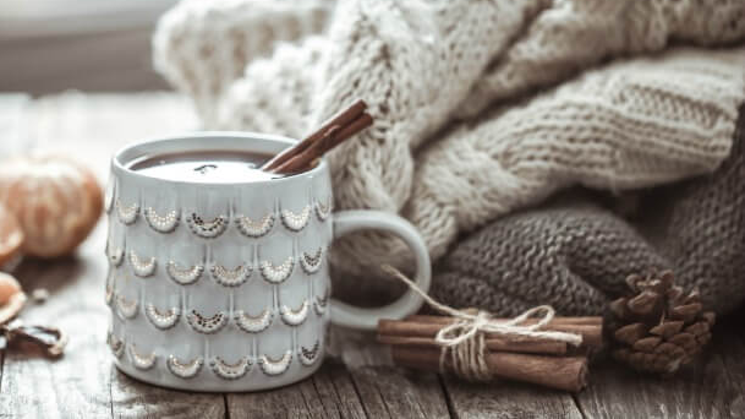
Where along the depth axis is the white ceramic mug, counting from the camera in millimetres?

592 mm

Give me the range from the camera to the cinnamon stick on mug rim at column 321, row 140. Give it in millimetres.

612 mm

Distance of the bundle of cinnamon stick at column 502, row 349 from the lens in millimetres?

615 mm

Could you estimate how far the cinnamon stick at column 441, row 322 is from the camera in millimetres?

625 mm

Is point column 699, row 237 more than 800 mm from where the picture was taken? (yes/no)

no

